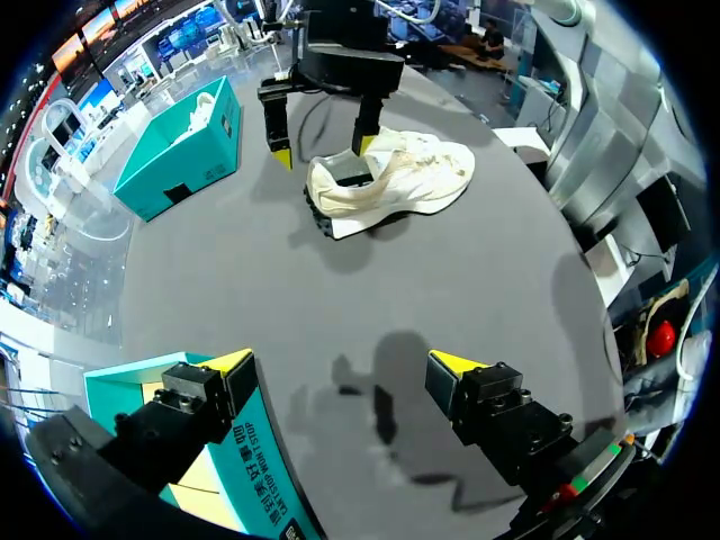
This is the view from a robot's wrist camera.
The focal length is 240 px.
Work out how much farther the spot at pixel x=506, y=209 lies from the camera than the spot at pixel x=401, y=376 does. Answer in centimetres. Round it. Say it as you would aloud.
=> seven centimetres
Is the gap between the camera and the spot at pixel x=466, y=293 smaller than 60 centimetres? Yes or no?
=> yes
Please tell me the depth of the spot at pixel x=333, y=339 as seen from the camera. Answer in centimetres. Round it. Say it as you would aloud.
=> thirty centimetres
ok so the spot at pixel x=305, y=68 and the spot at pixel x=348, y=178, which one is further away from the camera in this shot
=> the spot at pixel x=348, y=178
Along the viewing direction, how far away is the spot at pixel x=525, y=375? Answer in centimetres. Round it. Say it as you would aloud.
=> twenty-five centimetres
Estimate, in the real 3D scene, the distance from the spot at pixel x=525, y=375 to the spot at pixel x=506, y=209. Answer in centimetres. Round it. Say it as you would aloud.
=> twenty-eight centimetres
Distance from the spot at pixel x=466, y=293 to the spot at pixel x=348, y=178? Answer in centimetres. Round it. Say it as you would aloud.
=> twenty-four centimetres
